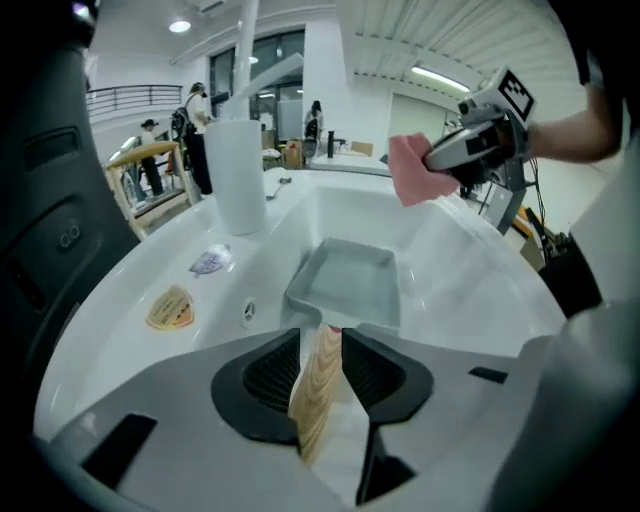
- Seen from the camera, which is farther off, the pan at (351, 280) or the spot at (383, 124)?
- The spot at (383, 124)
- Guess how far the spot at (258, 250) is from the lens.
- 5.6 in
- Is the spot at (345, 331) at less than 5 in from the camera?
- Yep
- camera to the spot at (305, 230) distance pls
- 11.2 in
